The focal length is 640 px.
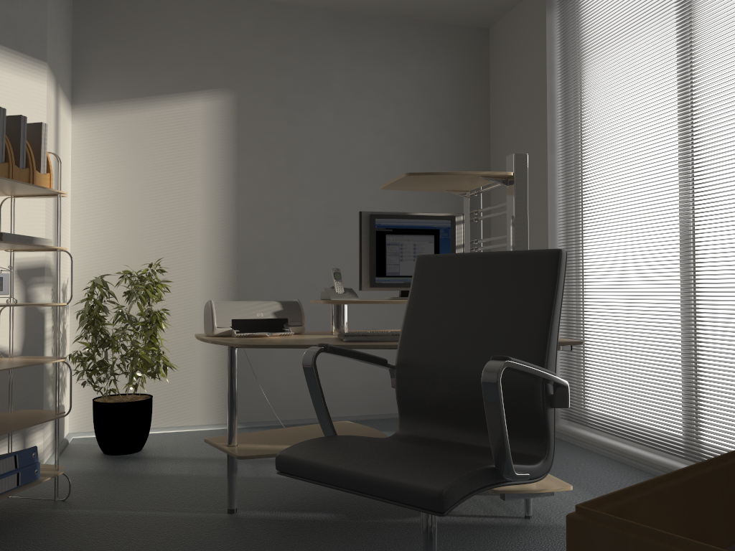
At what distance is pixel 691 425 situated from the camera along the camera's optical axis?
3218 mm

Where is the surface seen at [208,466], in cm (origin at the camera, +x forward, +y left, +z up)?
(338, 85, -102)

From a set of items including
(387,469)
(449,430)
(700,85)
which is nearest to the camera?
(387,469)

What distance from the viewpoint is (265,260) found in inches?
175

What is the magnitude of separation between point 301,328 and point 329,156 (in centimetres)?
200

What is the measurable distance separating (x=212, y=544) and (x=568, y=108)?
3303 mm

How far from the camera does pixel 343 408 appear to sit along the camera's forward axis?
4.59 meters

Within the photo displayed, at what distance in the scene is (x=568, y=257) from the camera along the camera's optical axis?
4076mm

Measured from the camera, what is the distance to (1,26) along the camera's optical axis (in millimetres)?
3036

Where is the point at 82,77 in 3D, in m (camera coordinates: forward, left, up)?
(4.15, 1.86, 1.29)

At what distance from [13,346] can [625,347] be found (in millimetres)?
3300

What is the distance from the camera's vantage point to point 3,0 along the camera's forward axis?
3.06m

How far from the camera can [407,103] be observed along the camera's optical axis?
478 centimetres

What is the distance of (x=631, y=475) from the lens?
126 inches

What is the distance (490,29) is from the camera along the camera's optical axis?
196 inches

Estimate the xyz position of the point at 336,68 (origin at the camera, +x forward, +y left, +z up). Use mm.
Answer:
(4635, 222, 1508)

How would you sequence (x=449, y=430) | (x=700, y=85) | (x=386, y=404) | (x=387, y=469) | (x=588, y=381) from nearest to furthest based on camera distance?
(x=387, y=469), (x=449, y=430), (x=700, y=85), (x=588, y=381), (x=386, y=404)

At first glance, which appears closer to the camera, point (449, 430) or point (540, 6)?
point (449, 430)

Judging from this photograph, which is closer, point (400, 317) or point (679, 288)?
point (679, 288)

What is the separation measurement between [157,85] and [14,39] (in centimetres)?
120

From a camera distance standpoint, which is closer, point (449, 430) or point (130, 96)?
point (449, 430)

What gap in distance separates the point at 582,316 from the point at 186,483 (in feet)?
8.53

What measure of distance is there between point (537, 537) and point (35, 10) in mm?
3434
